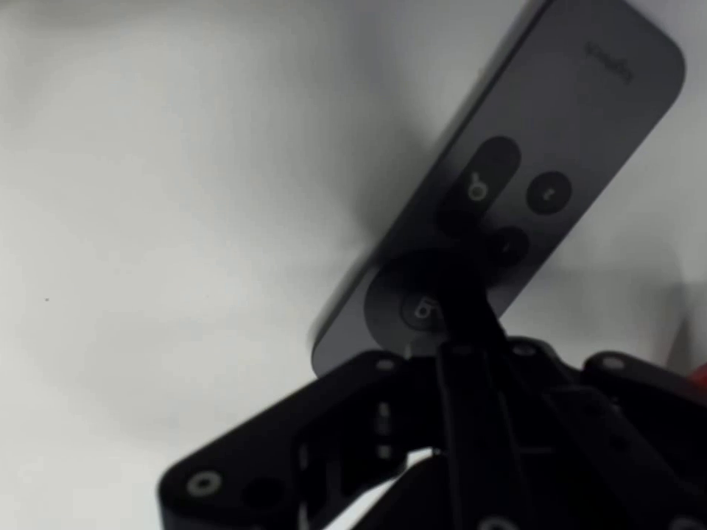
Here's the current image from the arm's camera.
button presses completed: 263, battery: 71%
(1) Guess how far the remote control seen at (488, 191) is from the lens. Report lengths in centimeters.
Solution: roughly 16.0cm
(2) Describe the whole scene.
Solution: A dark grey remote control with black buttons lies diagonally on a plain white surface. A black gripper reaches in from the bottom and covers part of it. Something red is just visible at the right edge.
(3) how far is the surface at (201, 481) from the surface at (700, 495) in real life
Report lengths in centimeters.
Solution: roughly 7.4cm
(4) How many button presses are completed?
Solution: 263 button presses
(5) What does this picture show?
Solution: A black gripper is over a dark grey remote control on a white surface.
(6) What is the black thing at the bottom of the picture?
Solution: It is a robot gripper or hand-held gripper, reaching in from the bottom edge.
